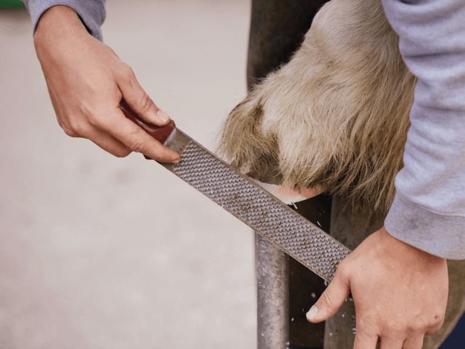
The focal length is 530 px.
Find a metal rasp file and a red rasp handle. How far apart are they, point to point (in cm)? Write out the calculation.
Metal rasp file: at (247, 201), depth ≈ 61.4 cm
Red rasp handle: at (147, 127), depth ≈ 58.5 cm
Offset in the image plane ≈ 13.8 cm
Depth offset = 61.4 - 58.5 = 2.9 cm
Total distance = √(offset in the image plane² + depth offset²) = √(13.8² + 2.9²) = 14.1 cm
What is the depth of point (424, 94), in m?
0.442
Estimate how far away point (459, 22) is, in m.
0.414
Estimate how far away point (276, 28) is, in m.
0.738
